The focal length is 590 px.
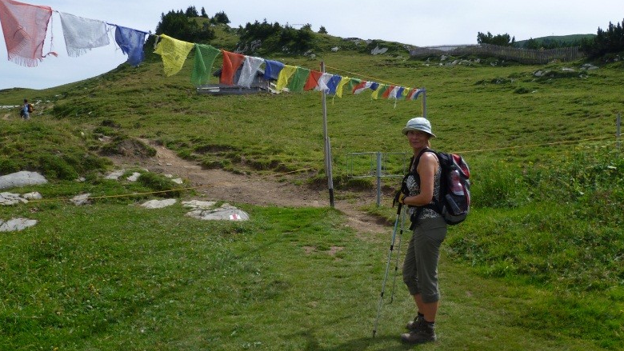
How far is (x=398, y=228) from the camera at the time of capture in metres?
11.0

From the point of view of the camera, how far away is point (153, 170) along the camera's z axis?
18668 millimetres

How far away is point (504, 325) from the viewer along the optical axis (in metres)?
6.41

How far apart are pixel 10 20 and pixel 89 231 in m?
4.43

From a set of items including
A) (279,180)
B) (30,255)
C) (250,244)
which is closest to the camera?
(30,255)

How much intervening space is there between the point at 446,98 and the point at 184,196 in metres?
19.9

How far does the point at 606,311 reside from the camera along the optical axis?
20.9 ft

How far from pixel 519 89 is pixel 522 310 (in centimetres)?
2601

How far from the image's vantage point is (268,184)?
1803 cm

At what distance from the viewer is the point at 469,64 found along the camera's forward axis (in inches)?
1736

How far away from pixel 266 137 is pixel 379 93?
9057 millimetres

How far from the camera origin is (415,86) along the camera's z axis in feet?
118

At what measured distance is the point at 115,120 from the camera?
32021 mm

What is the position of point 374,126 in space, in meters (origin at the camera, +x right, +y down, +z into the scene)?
(2.83, -2.22, 26.87)

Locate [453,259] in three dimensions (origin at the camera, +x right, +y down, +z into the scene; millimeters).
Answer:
(2226, 1324, 9233)

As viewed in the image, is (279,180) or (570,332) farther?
(279,180)

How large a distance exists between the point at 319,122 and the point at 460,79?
12.6 m

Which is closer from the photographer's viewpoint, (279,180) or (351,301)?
(351,301)

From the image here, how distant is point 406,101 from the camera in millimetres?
32869

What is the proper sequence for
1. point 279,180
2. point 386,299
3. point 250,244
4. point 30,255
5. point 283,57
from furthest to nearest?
1. point 283,57
2. point 279,180
3. point 250,244
4. point 30,255
5. point 386,299

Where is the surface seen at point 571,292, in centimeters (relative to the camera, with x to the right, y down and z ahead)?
(316, 142, 708)

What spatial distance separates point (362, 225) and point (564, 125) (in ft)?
41.2
